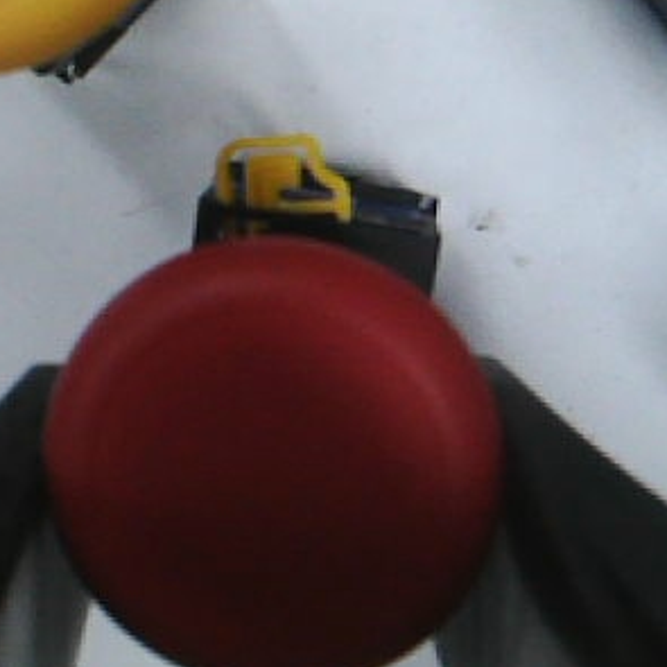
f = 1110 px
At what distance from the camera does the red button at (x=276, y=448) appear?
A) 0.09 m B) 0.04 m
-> A
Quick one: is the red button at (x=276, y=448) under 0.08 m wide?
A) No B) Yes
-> B
